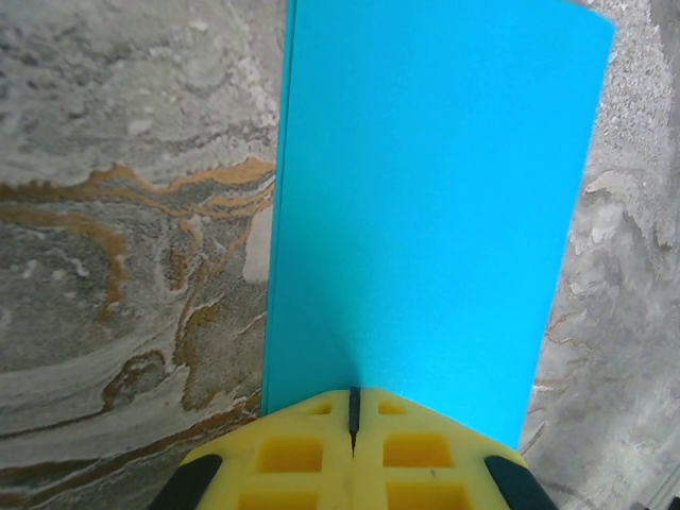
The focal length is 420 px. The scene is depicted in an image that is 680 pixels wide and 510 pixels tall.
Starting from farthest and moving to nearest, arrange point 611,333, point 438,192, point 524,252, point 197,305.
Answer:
point 611,333 → point 524,252 → point 438,192 → point 197,305

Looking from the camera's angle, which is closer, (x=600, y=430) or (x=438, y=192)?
(x=438, y=192)

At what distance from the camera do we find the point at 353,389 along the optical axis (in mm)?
88

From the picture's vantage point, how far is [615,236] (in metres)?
0.163

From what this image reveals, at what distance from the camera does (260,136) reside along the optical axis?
64 mm

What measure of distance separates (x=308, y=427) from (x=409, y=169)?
0.171 feet

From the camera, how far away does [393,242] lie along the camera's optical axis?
0.087 m

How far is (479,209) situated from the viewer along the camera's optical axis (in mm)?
101

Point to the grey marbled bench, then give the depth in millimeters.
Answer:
(117, 160), 53 millimeters

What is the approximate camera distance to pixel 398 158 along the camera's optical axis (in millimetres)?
82

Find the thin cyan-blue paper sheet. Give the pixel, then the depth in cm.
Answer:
(425, 190), 8.8 cm

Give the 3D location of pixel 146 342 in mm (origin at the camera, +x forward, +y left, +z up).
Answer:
(62, 30, -13)

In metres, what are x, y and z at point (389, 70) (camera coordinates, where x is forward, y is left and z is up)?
(0.075, -0.008, 0.033)

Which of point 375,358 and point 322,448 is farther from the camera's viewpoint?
point 375,358

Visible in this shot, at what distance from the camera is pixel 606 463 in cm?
25.6

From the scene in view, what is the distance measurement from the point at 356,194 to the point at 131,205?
3.8 centimetres

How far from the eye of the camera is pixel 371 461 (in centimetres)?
6.1

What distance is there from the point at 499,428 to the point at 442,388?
44 millimetres
